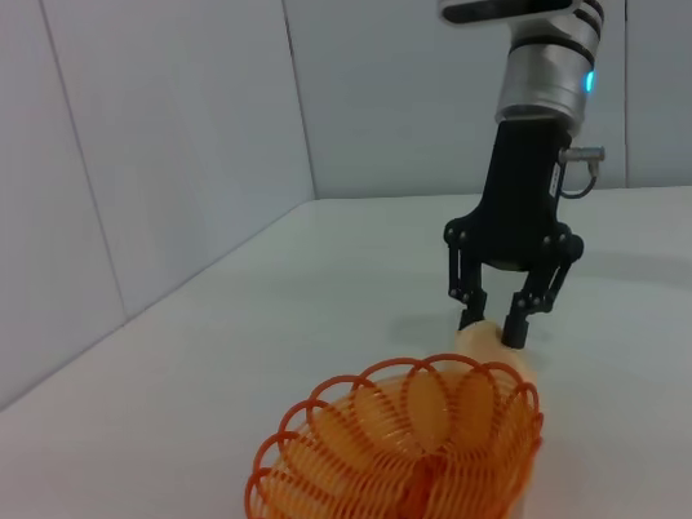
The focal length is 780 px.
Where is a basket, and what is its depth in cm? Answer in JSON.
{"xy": [385, 496], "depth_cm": 39.5}
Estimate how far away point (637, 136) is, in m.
0.868
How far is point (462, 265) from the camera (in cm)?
51.3
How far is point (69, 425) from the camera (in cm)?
52.0
